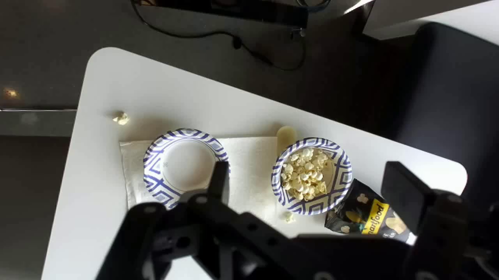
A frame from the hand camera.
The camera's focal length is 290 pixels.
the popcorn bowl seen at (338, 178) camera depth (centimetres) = 53.8
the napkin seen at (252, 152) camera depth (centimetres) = 52.9
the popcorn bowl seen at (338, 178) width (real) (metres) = 0.150
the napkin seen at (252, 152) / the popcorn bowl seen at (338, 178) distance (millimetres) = 171
